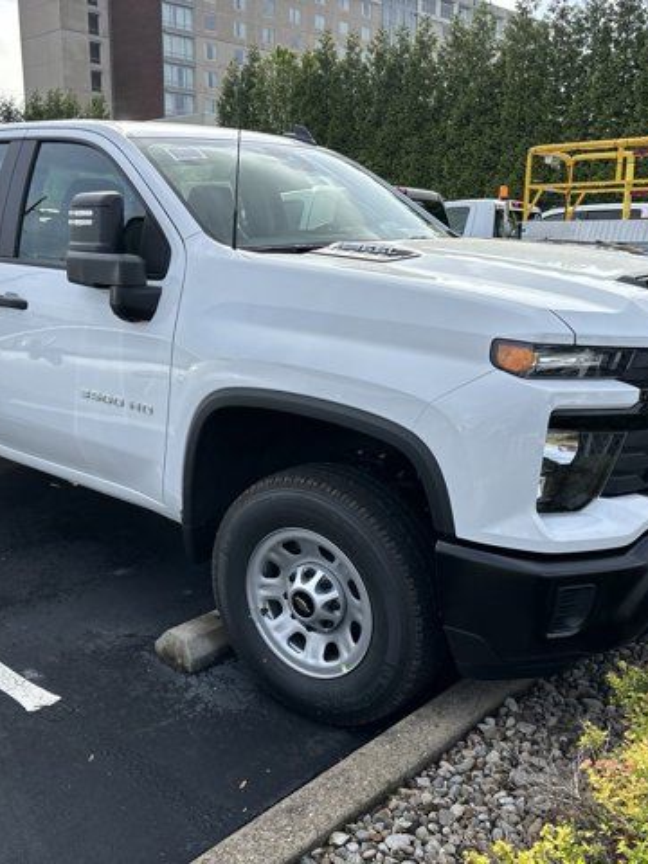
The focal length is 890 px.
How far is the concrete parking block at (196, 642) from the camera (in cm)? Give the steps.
Opposite edges: (157, 656), (224, 627)
Physical size ≈ 28.0 cm
Apparent size = √((224 - 157)² + (656 - 627)²) = 73 px
Distance from the camera = focal length × physical size / apparent size = 890 × 28.0 / 73 = 341.4 cm
